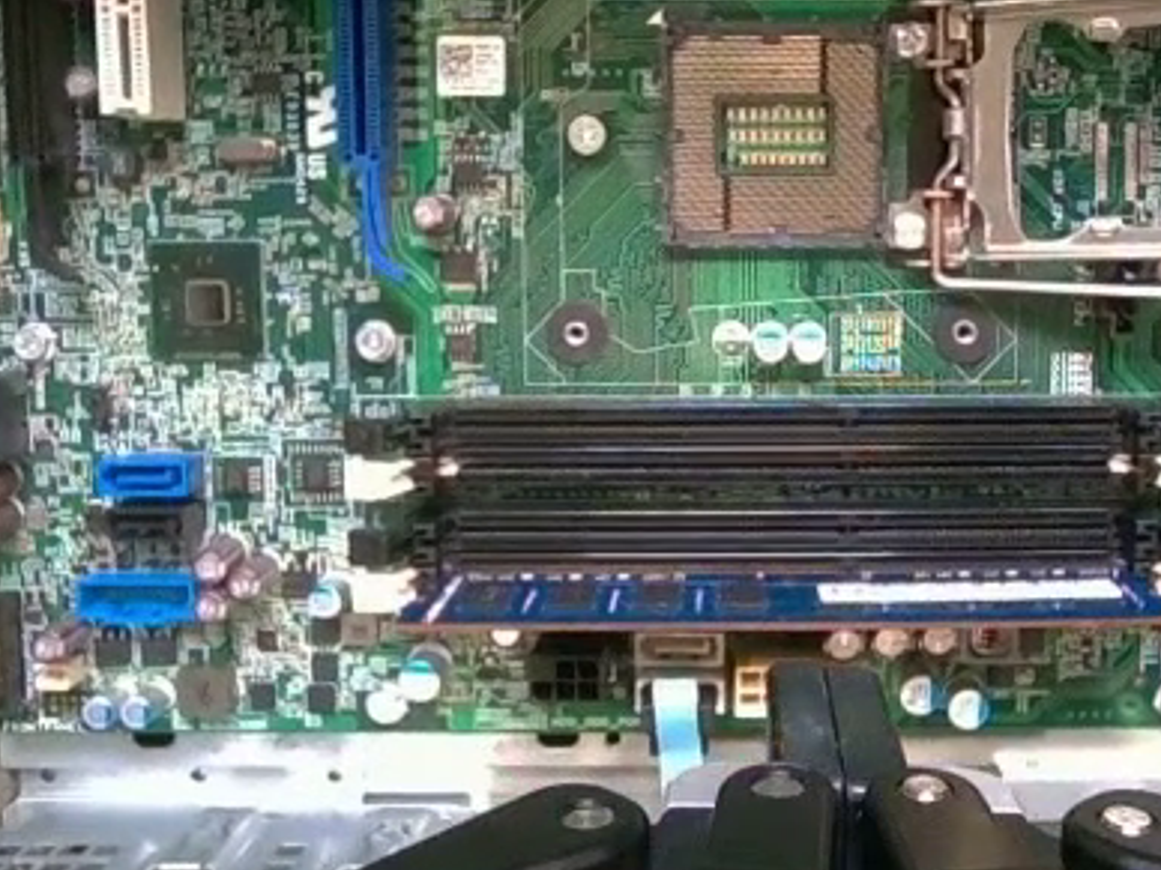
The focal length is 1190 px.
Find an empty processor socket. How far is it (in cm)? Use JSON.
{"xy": [797, 130], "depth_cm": 22.4}
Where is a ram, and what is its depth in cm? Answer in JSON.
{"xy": [797, 596], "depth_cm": 20.9}
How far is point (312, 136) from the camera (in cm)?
22.5
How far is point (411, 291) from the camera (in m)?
0.227
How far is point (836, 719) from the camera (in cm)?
14.4
